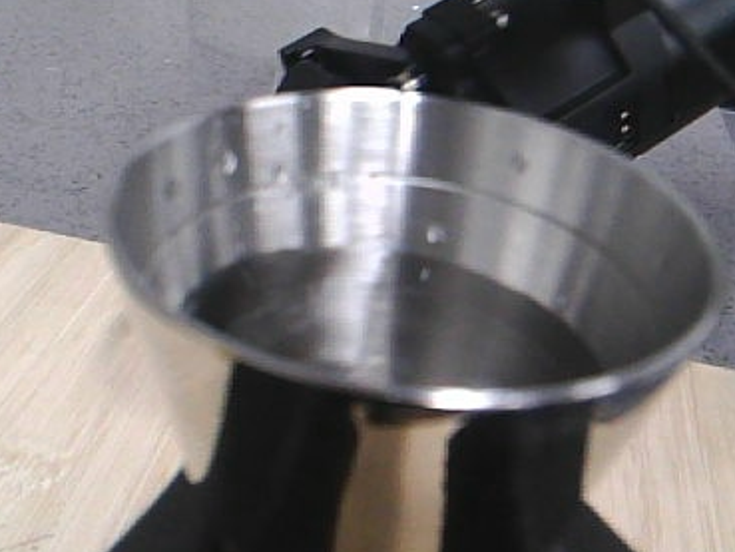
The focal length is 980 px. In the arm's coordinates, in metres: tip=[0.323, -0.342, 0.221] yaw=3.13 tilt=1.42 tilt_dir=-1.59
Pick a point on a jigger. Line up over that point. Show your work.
Jigger: at (409, 268)
Going straight down, the gripper lands at: (366, 484)
Offset right in the image ≈ 0.002 m
Offset up in the image ≈ 0.002 m
Image right, in the arm's axes = (cos(yaw), sin(yaw)) = (cos(3.13), sin(3.13)) = (-1.000, 0.012)
Image up, in the arm's axes = (-sin(yaw), cos(yaw)) = (-0.012, -1.000)
Move = offset right · image right + offset up · image up = 0.002 · (-1.000, 0.012) + 0.002 · (-0.012, -1.000) = (-0.002, -0.002) m
Goal = tip + move = (0.323, -0.342) + (-0.002, -0.002) = (0.321, -0.344) m
Distance to move = √((-0.002)² + (-0.002)²) = 0.003 m
Lined up to begin with (within 0.02 m)? 0.003 < 0.02, so yes
